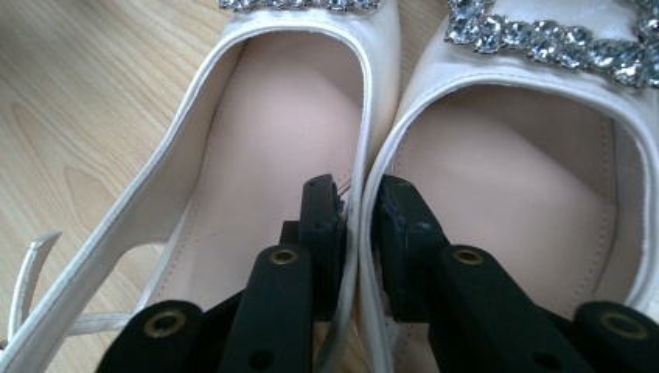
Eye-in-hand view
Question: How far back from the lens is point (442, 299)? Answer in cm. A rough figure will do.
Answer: about 7 centimeters

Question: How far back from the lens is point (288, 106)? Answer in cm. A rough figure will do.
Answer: about 14 centimeters

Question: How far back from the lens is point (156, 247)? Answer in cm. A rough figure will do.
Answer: about 16 centimeters

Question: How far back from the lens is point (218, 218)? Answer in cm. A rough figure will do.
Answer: about 15 centimeters

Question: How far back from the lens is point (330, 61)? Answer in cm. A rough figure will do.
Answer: about 14 centimeters

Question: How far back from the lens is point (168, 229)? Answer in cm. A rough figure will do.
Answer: about 15 centimeters

